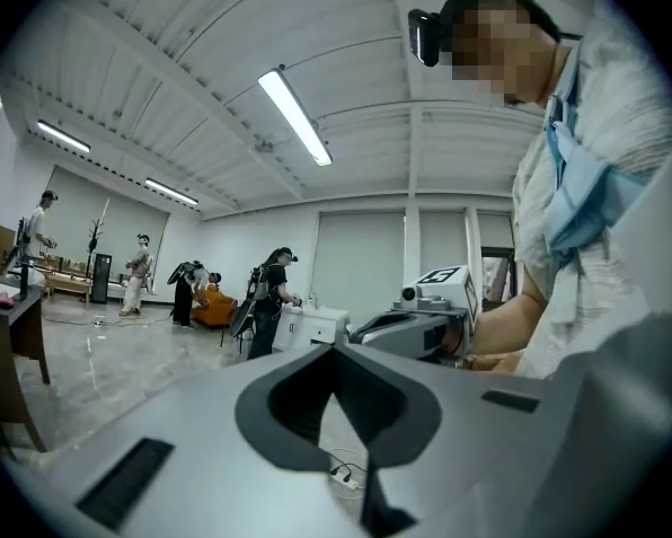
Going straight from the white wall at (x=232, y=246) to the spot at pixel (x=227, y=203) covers 101 centimeters.
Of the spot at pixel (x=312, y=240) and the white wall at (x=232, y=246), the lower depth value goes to the spot at pixel (x=312, y=240).
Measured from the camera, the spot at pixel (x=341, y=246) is 295 centimeters away.
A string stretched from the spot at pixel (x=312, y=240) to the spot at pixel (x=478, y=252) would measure 271 centimeters.
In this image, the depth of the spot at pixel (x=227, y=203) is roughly 333 centimeters.
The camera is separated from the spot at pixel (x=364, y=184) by 265 centimeters.
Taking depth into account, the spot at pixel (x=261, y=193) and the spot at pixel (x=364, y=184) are 215 centimeters apart.
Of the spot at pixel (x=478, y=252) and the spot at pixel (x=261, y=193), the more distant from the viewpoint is the spot at pixel (x=261, y=193).
